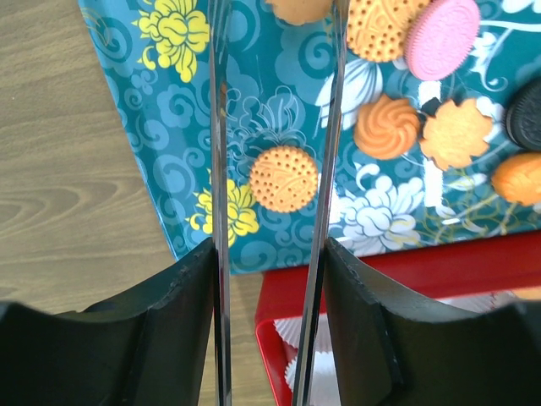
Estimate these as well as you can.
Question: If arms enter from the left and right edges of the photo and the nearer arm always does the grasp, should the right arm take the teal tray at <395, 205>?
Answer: yes

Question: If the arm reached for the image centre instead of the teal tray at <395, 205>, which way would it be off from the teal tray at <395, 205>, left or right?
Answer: left

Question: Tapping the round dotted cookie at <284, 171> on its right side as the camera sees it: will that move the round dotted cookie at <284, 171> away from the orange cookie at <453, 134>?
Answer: yes

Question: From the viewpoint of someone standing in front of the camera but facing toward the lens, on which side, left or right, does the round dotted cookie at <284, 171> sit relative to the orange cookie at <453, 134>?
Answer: right

